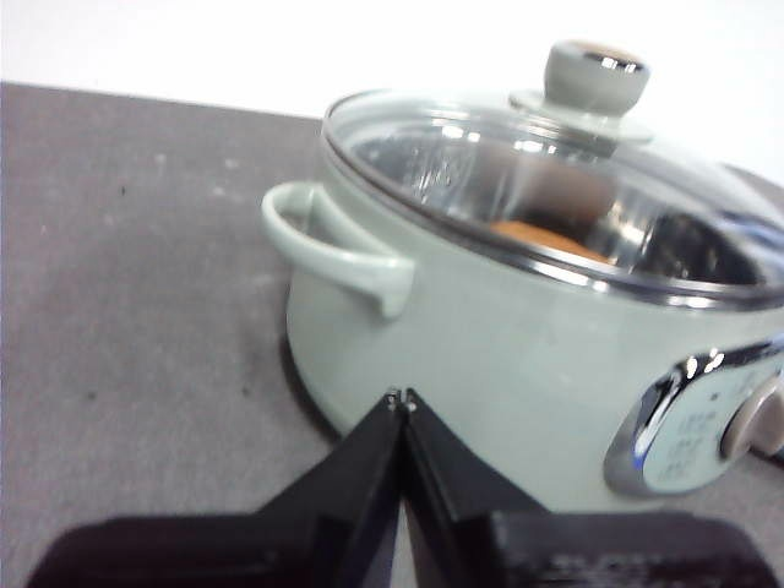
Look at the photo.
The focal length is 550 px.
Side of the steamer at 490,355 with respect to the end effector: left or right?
right
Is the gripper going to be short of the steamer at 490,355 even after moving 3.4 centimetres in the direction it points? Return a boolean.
true
